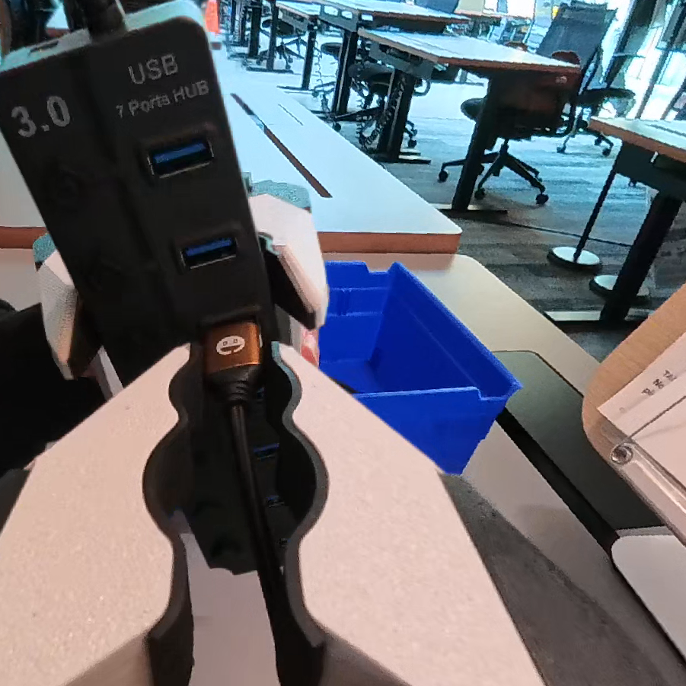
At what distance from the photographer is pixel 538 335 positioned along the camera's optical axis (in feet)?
2.524

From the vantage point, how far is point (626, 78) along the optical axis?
18.128 ft

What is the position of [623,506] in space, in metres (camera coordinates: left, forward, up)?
(-0.214, 0.521, -0.133)

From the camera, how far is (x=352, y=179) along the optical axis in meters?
1.142

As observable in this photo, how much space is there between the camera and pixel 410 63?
3.664m

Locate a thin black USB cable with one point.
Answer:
(264, 530)

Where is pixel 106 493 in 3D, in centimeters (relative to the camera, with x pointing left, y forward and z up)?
(3.4, 8.3, -2.2)

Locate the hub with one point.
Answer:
[121,165]

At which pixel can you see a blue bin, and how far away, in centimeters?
(398, 371), 59.2 centimeters

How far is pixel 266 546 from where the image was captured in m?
0.127

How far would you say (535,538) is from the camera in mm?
469

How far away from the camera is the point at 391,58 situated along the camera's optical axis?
3867 millimetres

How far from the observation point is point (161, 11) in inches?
5.08
